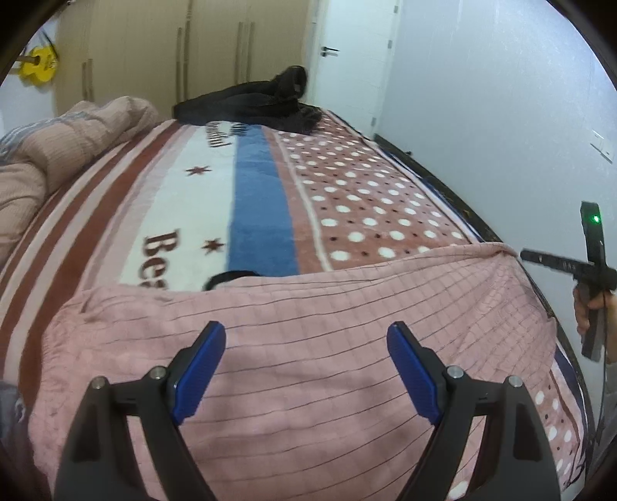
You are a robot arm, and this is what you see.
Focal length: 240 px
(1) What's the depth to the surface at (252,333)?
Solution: Approximately 15.9 cm
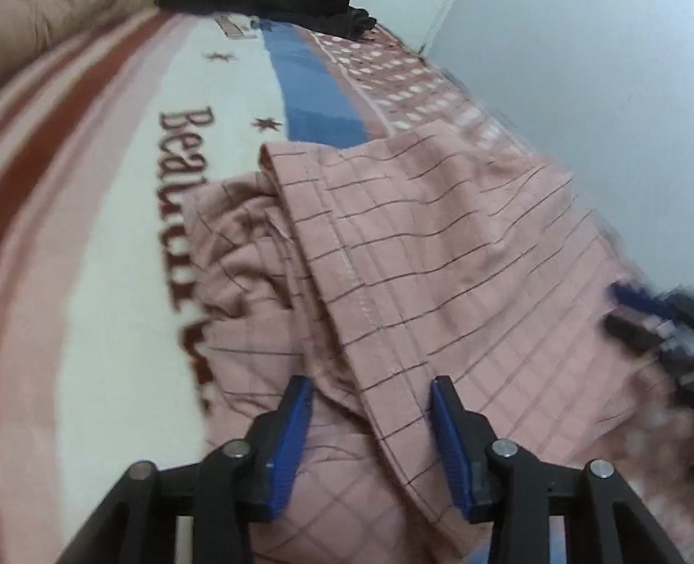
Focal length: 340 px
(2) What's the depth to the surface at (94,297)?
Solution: Approximately 13.7 cm
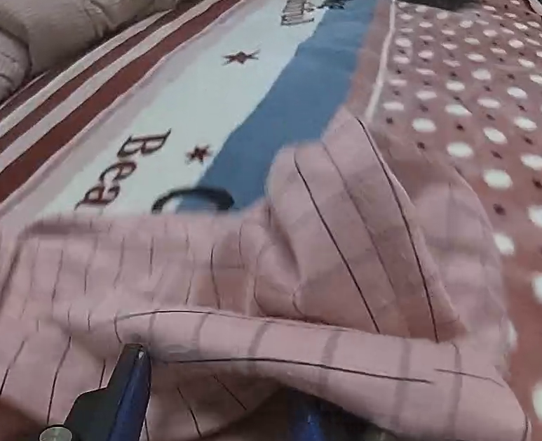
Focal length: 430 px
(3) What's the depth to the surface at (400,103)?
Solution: Approximately 36.2 cm
